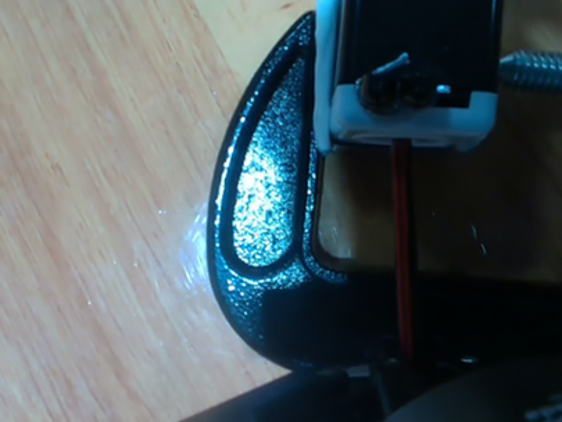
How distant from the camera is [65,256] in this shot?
260 mm

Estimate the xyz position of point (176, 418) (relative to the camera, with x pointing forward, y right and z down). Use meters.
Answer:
(0.261, -0.043, 0.085)

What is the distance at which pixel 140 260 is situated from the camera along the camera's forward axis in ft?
0.851

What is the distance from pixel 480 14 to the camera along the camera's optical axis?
0.172m

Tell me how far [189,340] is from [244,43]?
12.4cm

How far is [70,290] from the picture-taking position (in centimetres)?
26.1

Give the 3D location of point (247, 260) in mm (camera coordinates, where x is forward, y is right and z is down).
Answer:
(243, -13, 19)

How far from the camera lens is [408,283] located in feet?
0.599

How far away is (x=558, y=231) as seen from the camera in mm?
254

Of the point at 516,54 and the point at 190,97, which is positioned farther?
the point at 190,97

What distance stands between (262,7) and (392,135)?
0.096 meters

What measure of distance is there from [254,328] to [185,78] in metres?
0.105

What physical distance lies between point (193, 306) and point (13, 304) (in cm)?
7.4

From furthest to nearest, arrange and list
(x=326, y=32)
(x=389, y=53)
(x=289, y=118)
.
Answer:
(x=289, y=118), (x=326, y=32), (x=389, y=53)

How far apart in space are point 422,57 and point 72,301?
172 mm

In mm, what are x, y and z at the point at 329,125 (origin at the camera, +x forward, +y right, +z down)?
(219, 17, -30)

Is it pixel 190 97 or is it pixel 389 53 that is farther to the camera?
pixel 190 97

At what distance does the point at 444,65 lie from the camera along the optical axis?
17.4 cm

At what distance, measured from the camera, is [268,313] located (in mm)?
244

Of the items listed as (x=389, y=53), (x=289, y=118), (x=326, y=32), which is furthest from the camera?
(x=289, y=118)

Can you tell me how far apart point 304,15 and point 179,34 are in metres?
0.054

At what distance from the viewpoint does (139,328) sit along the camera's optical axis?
0.260 m

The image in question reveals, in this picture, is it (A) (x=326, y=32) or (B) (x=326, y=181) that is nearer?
(A) (x=326, y=32)
